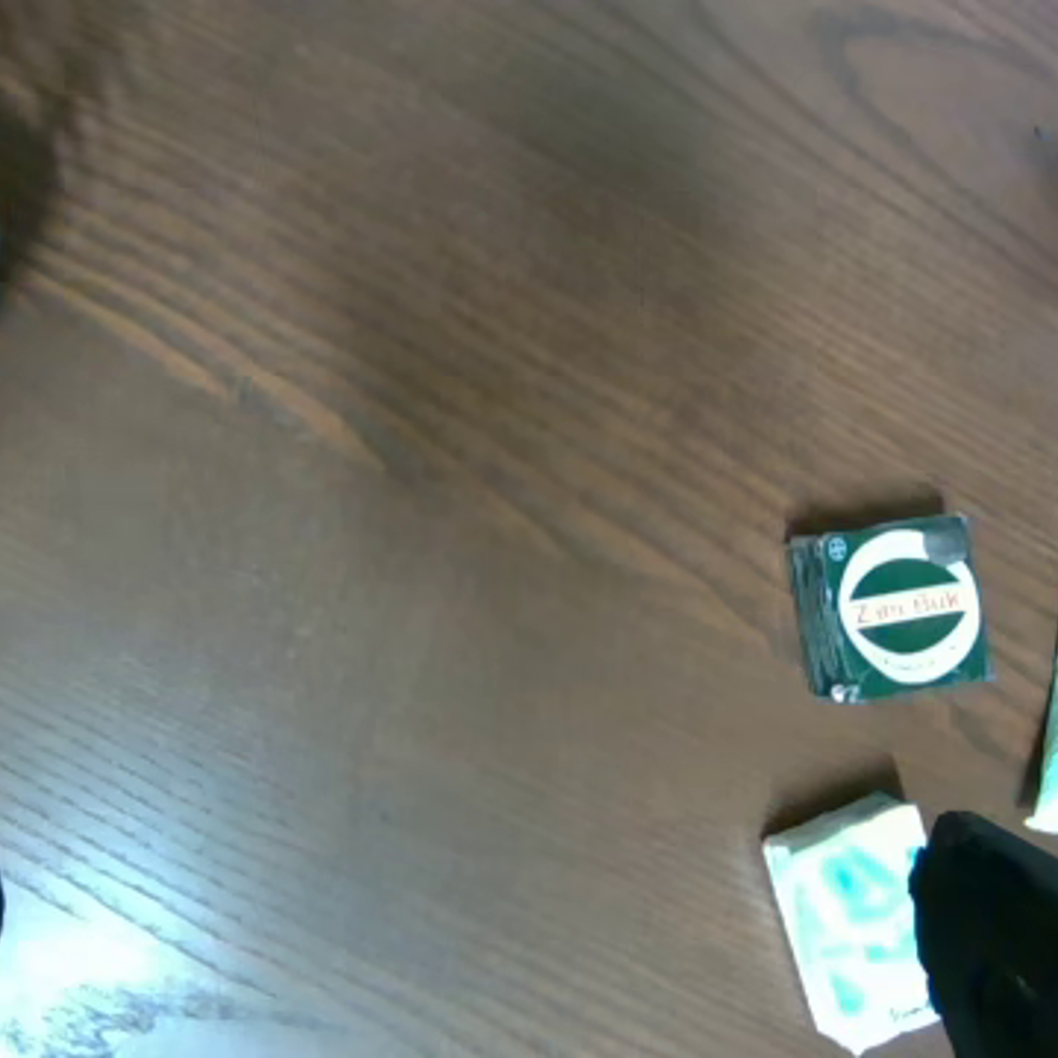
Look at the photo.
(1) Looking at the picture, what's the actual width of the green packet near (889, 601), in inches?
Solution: 2.6 inches
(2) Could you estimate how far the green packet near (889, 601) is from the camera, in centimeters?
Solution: 34.4 centimeters
